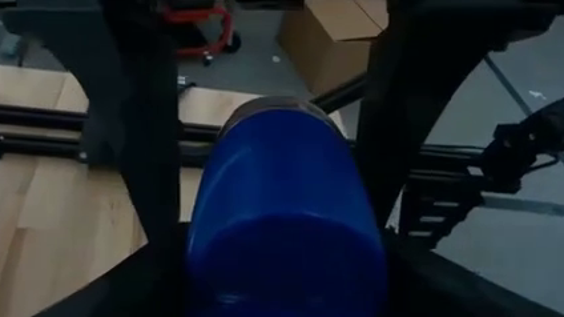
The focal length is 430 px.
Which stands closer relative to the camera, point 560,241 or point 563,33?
point 560,241

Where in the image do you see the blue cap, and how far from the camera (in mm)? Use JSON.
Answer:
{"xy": [286, 260], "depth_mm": 81}

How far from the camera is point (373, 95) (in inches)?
4.88

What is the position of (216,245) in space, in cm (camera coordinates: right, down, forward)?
(-1.3, 1.6, 8.0)

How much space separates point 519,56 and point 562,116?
10.803 ft

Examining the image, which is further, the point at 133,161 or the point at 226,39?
the point at 226,39

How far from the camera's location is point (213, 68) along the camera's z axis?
2.266m

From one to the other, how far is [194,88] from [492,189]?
0.541m

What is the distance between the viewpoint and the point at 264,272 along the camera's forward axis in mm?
81

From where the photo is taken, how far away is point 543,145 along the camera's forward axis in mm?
663

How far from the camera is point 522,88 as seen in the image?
315.1cm

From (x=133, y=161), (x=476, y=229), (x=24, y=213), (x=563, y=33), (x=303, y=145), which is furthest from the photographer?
(x=563, y=33)

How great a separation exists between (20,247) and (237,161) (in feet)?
1.573

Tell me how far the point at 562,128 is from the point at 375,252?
66.2cm

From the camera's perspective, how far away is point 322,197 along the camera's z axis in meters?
0.082

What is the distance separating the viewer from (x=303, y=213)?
78mm

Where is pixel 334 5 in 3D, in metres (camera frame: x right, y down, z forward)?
(0.276, -0.823, 2.388)

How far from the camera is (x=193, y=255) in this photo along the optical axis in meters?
0.083
